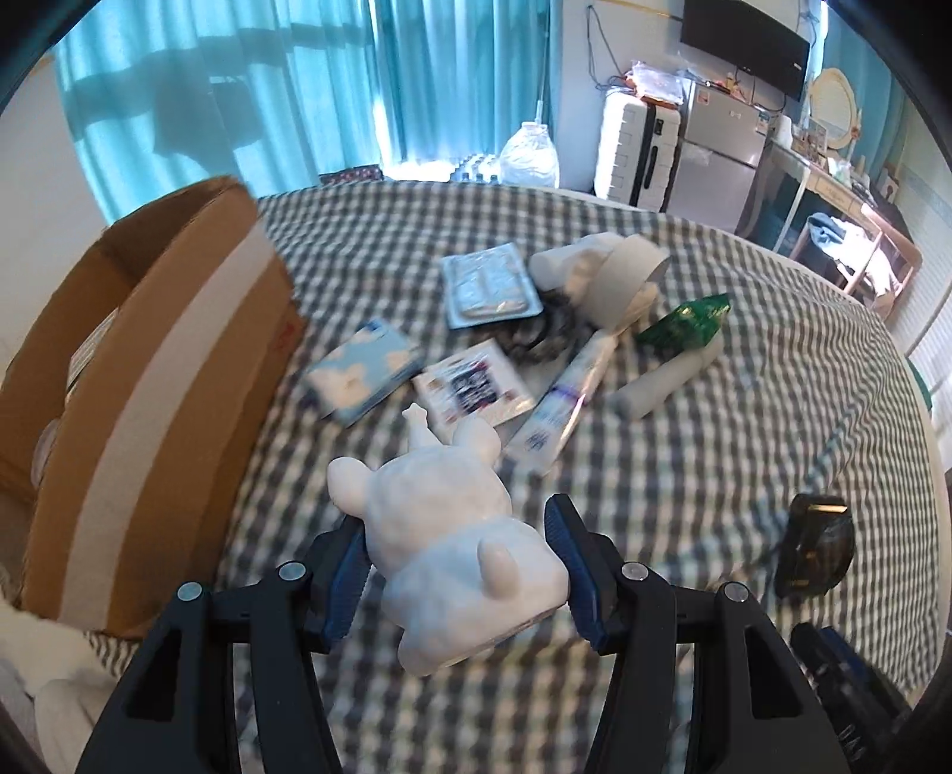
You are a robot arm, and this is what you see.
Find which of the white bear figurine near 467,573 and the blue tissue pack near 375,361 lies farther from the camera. the blue tissue pack
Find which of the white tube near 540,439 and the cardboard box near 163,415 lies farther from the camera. the white tube
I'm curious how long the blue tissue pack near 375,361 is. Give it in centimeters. 7.5 centimeters
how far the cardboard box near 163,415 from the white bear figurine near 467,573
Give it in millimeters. 169 millimeters
